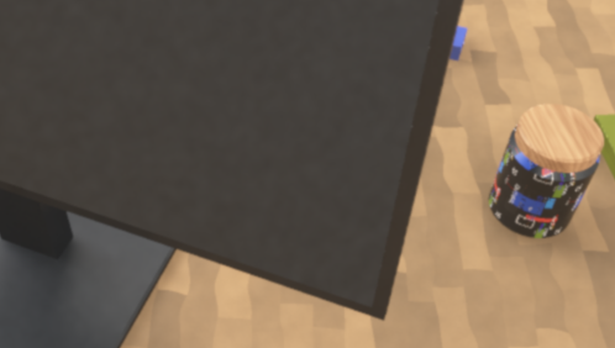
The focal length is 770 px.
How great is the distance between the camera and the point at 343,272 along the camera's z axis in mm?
470

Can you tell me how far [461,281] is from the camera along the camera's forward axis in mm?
638

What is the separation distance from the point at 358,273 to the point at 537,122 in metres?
0.238

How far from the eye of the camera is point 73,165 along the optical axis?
1.607ft

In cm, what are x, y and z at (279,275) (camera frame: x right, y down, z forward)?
(-1.8, 6.5, 49.8)

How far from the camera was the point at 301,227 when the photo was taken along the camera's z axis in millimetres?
453

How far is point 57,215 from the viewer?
594 millimetres

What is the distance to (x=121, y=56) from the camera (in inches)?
15.68

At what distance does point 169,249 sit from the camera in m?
0.630

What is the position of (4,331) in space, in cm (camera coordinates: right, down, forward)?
(-23.0, 12.0, 57.2)

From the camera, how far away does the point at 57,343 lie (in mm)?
568

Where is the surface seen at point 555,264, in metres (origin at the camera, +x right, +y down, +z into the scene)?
(0.202, 0.074, 0.655)

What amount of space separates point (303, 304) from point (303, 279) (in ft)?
0.424

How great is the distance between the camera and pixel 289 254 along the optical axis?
0.477m
